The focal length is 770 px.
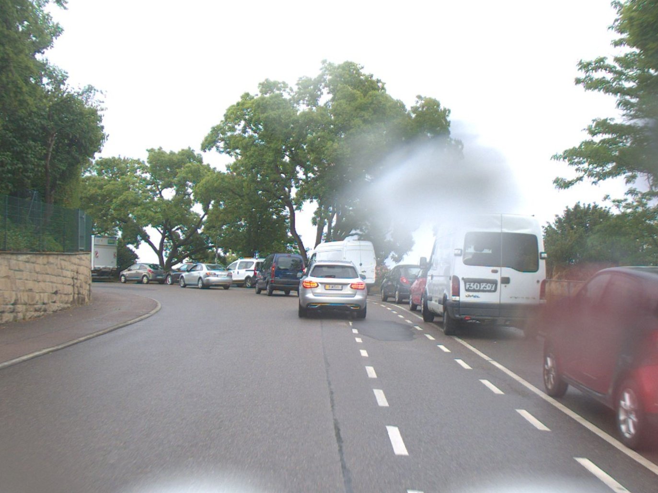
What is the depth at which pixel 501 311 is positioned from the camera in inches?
609

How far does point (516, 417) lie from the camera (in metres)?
7.68

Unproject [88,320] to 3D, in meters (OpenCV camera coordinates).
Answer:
(-5.90, 1.74, 19.20)

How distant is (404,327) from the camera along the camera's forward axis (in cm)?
1738

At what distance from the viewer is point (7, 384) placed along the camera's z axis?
33.4 feet

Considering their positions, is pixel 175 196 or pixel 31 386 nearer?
pixel 31 386

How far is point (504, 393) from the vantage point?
8.98m

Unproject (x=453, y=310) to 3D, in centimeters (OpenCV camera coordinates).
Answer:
(251, 125, 1559)

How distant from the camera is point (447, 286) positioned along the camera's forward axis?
16237mm

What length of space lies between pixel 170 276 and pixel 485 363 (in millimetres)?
45952

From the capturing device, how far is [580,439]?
687 centimetres

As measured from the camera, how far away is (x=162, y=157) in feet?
201

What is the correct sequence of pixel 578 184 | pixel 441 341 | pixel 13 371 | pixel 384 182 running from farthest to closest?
1. pixel 384 182
2. pixel 578 184
3. pixel 441 341
4. pixel 13 371

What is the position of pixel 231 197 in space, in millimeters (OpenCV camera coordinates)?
(-7395, -3549, 59272)

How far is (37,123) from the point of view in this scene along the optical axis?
21744 millimetres

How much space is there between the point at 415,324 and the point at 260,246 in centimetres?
3921

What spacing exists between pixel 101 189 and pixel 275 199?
50.9 feet

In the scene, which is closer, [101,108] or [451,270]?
[451,270]

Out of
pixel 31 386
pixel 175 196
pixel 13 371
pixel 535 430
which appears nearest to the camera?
pixel 535 430

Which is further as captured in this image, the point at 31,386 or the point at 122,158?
the point at 122,158

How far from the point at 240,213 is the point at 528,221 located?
41.7 meters

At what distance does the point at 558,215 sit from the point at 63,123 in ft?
94.4

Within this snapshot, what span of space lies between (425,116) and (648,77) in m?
41.5
